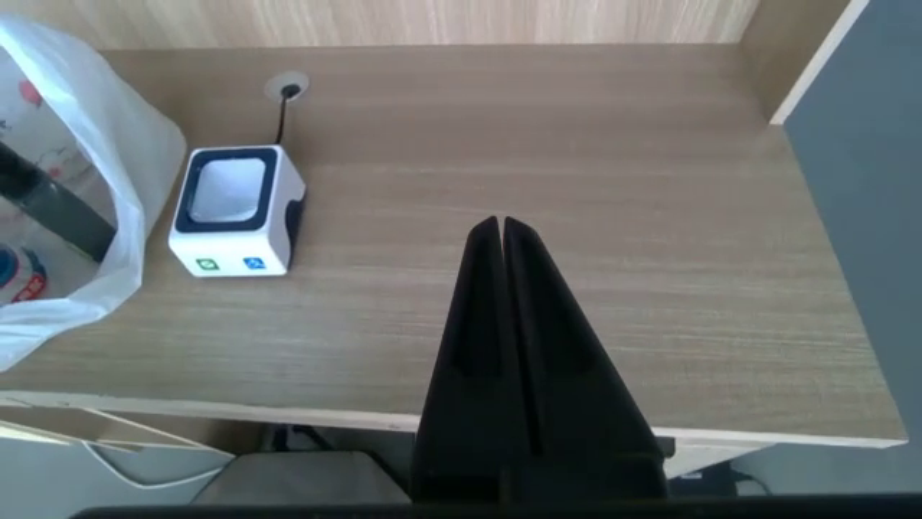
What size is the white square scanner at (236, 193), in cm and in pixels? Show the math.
Physical size ≈ 12.3 cm
Endpoints: (236, 147), (236, 276)
Apparent size = 276 − 147 = 129 px
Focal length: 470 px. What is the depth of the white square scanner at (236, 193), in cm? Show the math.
Depth = focal length × physical size / apparent size = 470 × 12.3 / 129 = 44.8 cm
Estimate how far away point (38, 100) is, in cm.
49.5
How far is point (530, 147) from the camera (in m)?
0.527
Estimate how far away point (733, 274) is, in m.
0.432
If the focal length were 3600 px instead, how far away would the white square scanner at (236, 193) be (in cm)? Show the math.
Depth = focal length × physical size / apparent size = 3600 × 12.3 / 129 = 343.3 cm
